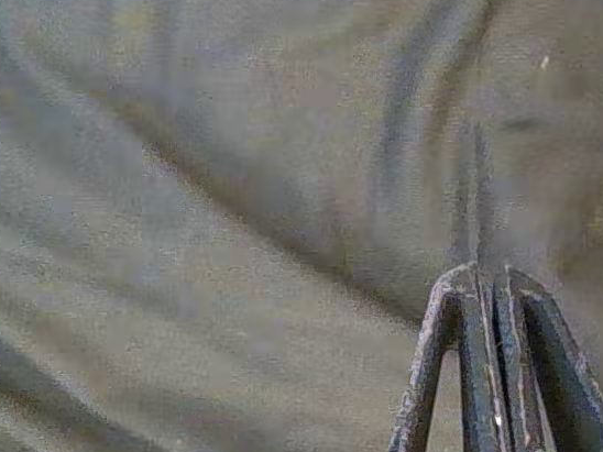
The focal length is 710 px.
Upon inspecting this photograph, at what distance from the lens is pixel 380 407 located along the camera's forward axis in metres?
0.197

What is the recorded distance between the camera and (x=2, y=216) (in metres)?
0.238

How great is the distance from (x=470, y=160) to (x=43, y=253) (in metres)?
0.134

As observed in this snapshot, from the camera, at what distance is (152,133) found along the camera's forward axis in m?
0.226

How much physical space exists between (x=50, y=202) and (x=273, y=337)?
3.20 inches

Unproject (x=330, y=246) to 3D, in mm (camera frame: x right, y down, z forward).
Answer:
(9, 6, 207)

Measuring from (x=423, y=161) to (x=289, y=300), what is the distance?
55 millimetres

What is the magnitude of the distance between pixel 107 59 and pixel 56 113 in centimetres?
2.2

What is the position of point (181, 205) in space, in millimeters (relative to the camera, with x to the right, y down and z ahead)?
(-34, -6, 216)

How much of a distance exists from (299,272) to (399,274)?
2.8 cm

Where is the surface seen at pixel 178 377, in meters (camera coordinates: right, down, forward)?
(-0.036, 0.046, 0.219)

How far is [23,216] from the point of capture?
0.235 m

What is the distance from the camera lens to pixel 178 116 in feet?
0.731

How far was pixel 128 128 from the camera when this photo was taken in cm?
22.4

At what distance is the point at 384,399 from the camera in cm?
19.7

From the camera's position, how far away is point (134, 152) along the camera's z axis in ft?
0.730

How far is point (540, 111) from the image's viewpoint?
0.187 metres

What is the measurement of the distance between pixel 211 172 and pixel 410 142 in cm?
6.0
